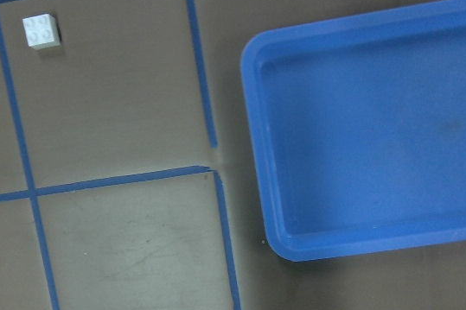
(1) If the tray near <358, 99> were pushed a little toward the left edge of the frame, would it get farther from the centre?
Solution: No.
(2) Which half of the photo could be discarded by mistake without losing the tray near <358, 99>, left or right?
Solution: Left.
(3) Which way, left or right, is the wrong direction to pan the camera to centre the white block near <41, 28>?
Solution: Right.
